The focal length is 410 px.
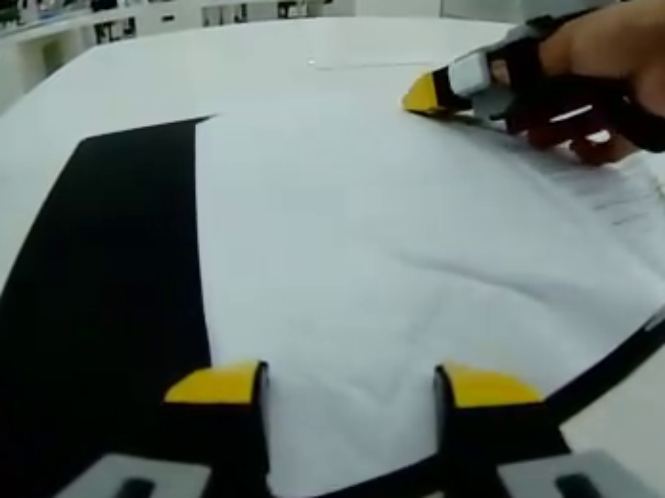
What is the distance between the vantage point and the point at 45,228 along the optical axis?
0.19 metres

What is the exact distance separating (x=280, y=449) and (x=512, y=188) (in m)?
0.18

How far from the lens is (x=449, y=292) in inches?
6.01

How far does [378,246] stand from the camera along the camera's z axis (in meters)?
0.18

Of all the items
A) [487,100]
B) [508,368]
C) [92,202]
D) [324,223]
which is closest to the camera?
[508,368]

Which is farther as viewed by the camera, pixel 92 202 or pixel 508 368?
pixel 92 202

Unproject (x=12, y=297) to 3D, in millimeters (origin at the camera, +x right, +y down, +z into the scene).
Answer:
(-155, 31, 150)

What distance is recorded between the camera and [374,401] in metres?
0.12

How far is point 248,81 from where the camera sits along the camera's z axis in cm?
42.2

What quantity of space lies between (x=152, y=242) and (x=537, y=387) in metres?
0.18

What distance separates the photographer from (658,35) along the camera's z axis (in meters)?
0.13

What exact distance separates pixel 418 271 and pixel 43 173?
0.919ft

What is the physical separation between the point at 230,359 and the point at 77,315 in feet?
0.25

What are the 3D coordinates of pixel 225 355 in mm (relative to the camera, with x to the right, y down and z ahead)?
(-37, 38, 135)

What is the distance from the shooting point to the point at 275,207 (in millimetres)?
207

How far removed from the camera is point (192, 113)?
33.7cm

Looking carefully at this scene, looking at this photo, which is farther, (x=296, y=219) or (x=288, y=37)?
(x=288, y=37)

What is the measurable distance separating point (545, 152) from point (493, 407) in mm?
215

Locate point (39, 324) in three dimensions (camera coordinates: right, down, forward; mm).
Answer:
(-127, 38, 140)

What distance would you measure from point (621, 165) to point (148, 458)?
12.03 inches

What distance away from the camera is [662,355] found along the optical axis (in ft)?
0.40

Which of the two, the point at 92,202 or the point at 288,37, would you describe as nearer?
the point at 92,202

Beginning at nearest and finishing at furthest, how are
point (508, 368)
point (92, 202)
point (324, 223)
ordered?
point (508, 368)
point (324, 223)
point (92, 202)
